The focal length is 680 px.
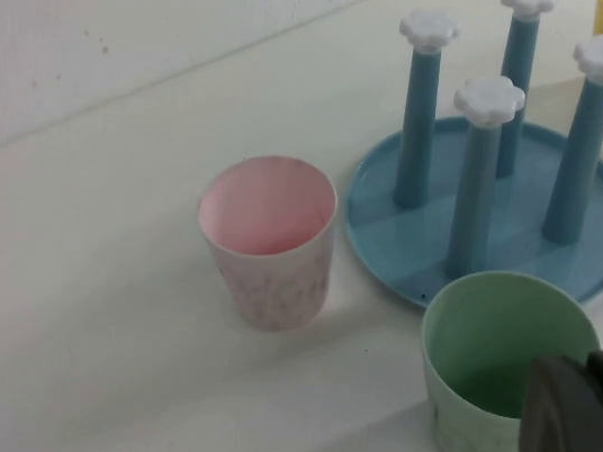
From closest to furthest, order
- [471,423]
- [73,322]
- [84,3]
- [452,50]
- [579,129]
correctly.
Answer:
1. [471,423]
2. [579,129]
3. [73,322]
4. [84,3]
5. [452,50]

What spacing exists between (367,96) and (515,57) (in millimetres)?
171

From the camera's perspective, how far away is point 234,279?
0.376 meters

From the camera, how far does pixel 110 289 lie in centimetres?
45.6

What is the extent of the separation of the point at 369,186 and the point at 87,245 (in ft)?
0.676

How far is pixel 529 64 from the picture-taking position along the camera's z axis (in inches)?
16.78

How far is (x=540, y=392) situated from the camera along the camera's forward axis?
102 mm

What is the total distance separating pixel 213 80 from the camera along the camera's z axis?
0.609 metres

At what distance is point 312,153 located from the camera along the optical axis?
532 mm

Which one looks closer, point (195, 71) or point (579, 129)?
point (579, 129)

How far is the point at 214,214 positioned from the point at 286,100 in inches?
8.78

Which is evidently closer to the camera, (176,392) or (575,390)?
(575,390)

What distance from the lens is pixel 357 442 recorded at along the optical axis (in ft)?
1.204

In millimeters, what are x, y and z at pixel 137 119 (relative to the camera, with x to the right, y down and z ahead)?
(-138, -90, 579)

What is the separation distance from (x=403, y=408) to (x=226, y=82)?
0.345m

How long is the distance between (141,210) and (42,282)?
0.085m

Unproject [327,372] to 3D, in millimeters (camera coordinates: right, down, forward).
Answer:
(16, 86, 398)

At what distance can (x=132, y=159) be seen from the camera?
1.788ft

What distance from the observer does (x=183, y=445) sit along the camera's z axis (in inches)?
14.79

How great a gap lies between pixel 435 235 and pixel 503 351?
117mm

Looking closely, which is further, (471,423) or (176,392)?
(176,392)

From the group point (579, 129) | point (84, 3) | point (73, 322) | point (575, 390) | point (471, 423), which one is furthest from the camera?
point (84, 3)

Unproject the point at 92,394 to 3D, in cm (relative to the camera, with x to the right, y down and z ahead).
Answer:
(-12.3, 9.9, 40.3)
